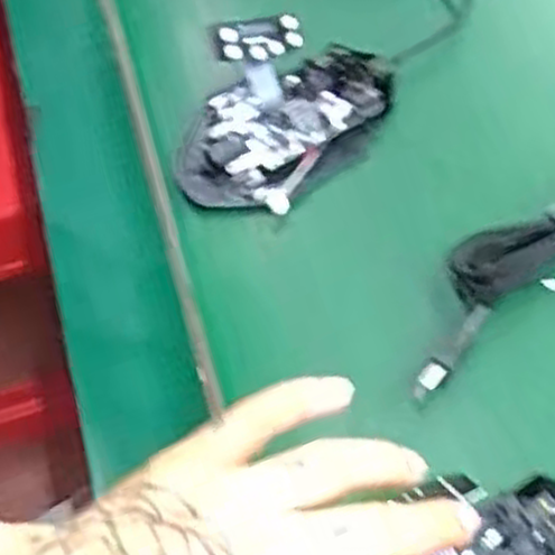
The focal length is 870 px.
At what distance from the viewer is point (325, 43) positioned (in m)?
0.445

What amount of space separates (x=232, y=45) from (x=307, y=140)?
0.191 ft

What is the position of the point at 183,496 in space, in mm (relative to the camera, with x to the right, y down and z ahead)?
(-29, 67, 271)

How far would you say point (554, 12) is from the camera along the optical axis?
47.3 cm

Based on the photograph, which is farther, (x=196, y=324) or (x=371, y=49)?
(x=371, y=49)

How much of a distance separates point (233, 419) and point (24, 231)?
54.3 cm

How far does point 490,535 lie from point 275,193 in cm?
17.9

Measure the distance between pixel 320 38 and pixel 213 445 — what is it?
244mm

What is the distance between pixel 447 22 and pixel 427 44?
22mm

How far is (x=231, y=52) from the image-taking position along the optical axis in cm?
41.1

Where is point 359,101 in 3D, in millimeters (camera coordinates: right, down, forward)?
(40, -87, 431)

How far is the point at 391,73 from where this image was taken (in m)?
0.444

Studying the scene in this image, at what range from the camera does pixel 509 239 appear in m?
0.391

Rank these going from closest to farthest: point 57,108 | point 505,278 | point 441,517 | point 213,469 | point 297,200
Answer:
point 213,469
point 441,517
point 505,278
point 297,200
point 57,108

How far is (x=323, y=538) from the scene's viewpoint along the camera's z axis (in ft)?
0.887

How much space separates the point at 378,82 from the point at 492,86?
0.193 feet

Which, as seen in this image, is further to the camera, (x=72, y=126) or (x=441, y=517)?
(x=72, y=126)

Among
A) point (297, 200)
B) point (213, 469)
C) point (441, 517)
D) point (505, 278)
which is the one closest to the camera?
point (213, 469)

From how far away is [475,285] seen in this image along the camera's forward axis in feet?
1.230

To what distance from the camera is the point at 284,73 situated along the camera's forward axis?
44.1cm

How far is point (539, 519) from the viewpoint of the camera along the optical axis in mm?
328

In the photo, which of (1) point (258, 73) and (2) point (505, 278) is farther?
(1) point (258, 73)

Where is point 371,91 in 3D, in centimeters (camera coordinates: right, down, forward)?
(4.7, -9.3, 43.2)
